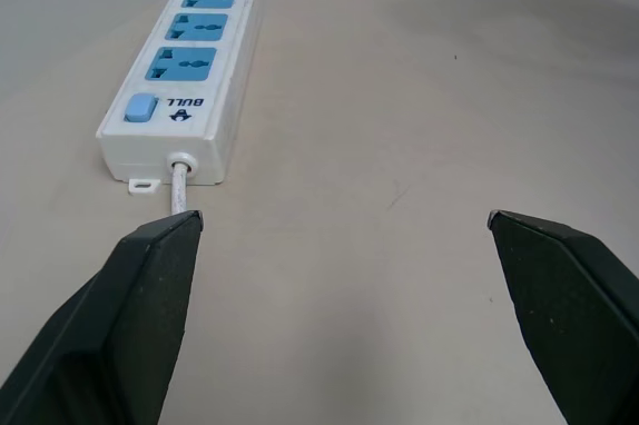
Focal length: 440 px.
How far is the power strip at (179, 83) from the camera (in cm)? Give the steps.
Actual size ≈ 6.1 cm
Opposite edges: (129, 73), (241, 97)
Size in pixels = √((241 − 129)² + (97 − 73)²) = 115 px
Distance from the camera = focal length × actual size ÷ size in pixels = 440 × 6.1 ÷ 115 = 23.3 cm
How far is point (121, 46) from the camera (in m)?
0.314
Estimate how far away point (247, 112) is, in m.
0.263
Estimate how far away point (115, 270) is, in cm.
6.9
